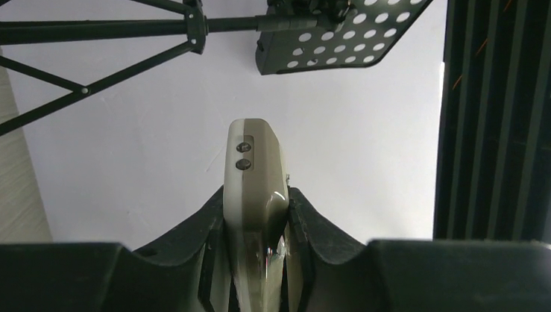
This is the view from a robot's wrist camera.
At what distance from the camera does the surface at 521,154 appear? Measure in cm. 213.7 cm.
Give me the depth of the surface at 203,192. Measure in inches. 27.7 in.
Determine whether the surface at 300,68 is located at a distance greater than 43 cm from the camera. Yes.
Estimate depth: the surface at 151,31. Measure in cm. 41.0 cm.
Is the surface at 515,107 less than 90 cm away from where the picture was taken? No.
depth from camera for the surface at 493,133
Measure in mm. 2273 mm.
